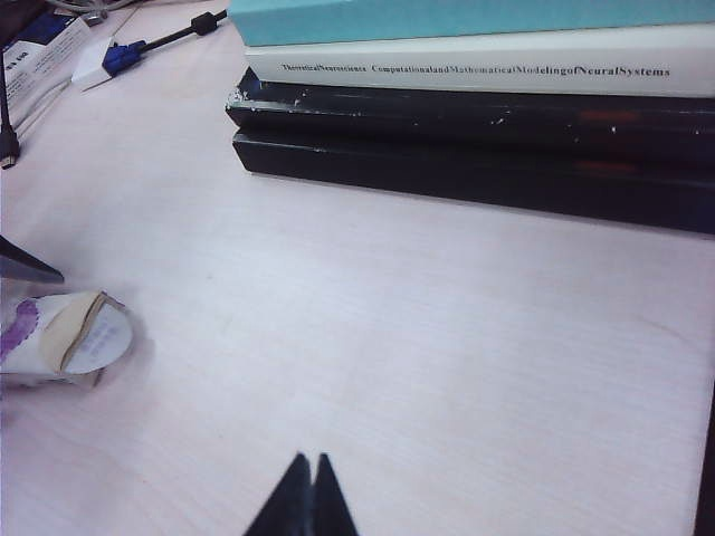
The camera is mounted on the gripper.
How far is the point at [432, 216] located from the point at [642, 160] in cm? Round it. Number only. 10
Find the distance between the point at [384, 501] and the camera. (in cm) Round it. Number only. 21
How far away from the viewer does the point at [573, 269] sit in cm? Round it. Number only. 24
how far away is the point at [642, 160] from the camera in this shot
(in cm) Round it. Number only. 22
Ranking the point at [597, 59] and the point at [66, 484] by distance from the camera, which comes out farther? point at [66, 484]
